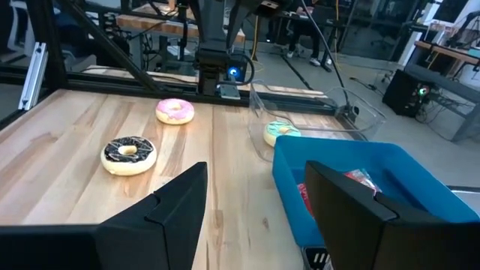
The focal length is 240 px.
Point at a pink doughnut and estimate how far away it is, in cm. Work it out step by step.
Pixel: (175, 112)
Opposite edges: (156, 111), (193, 111)
Size in the image = 193 - 156 = 37 px
Actual size ≈ 8.0 cm
Depth = focal length * actual size / size in the image = 240 * 8.0 / 37 = 51.9 cm
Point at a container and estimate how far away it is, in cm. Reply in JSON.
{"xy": [324, 124], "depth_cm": 64.4}
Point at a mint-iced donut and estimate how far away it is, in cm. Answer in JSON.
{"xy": [277, 128], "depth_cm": 49.8}
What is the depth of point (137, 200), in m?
0.34
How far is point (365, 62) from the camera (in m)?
4.68
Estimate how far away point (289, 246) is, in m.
0.32
